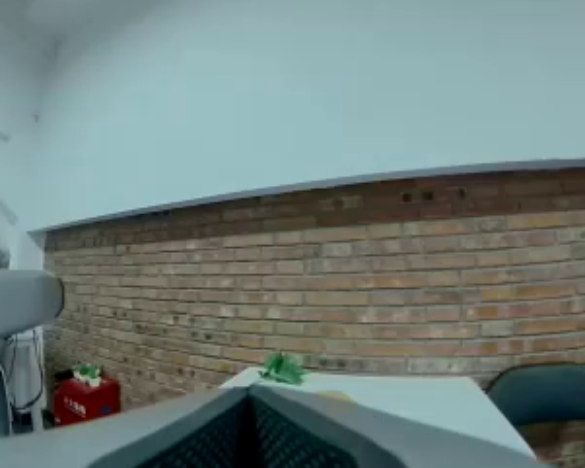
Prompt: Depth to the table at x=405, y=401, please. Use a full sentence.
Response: Relative to the camera, the table at x=405, y=401 sits at a depth of 72.5 cm.

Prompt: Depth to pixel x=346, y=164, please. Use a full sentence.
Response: Relative to the camera, pixel x=346, y=164 sits at a depth of 94.5 cm.

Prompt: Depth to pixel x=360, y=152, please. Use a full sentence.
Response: Relative to the camera, pixel x=360, y=152 sits at a depth of 93.7 cm.

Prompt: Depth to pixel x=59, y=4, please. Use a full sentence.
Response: Relative to the camera, pixel x=59, y=4 sits at a depth of 148.6 cm.

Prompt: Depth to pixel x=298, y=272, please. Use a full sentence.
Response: Relative to the camera, pixel x=298, y=272 sits at a depth of 108.5 cm.

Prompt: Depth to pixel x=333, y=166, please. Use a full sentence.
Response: Relative to the camera, pixel x=333, y=166 sits at a depth of 95.8 cm.

